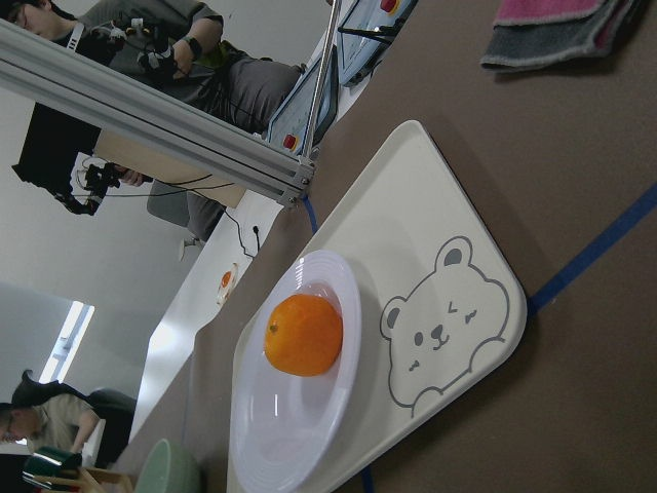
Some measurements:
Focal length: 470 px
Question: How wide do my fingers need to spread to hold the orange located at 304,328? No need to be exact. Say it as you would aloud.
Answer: seven centimetres

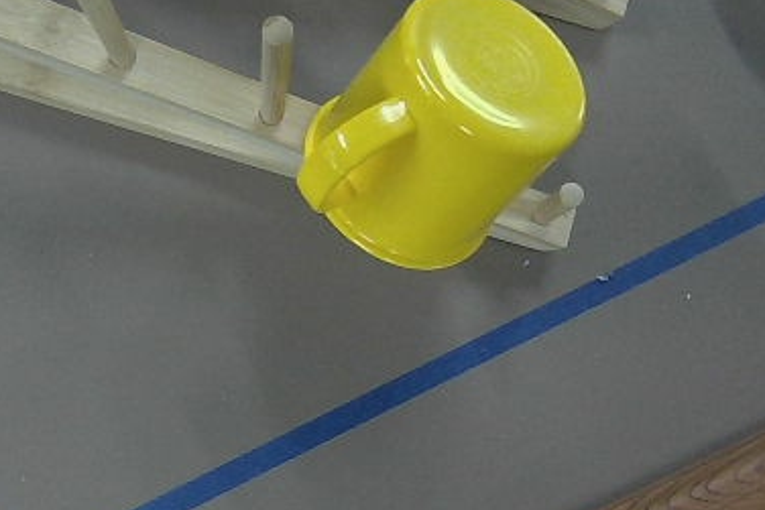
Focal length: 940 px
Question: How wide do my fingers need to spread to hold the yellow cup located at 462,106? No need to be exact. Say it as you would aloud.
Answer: six centimetres

